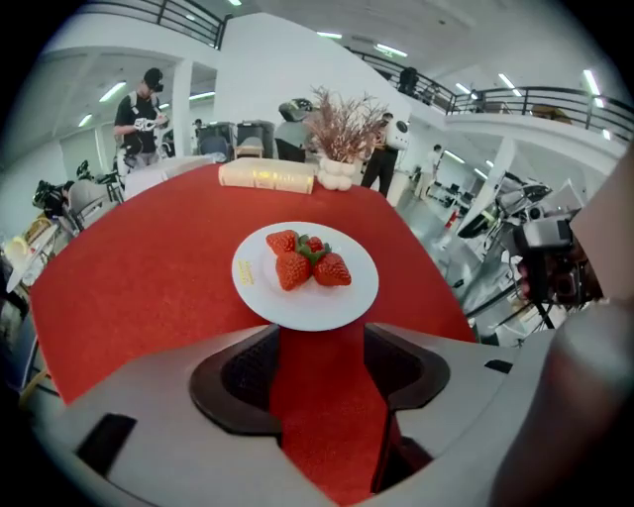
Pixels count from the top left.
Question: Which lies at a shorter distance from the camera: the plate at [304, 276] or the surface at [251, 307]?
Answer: The surface at [251, 307].

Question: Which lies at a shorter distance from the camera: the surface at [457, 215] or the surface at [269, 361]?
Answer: The surface at [269, 361].

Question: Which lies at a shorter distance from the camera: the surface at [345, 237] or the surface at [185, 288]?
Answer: The surface at [185, 288].

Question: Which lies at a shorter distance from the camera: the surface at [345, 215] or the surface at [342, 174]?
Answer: The surface at [345, 215].

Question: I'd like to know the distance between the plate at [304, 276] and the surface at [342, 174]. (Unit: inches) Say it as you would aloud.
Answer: Fourteen inches.

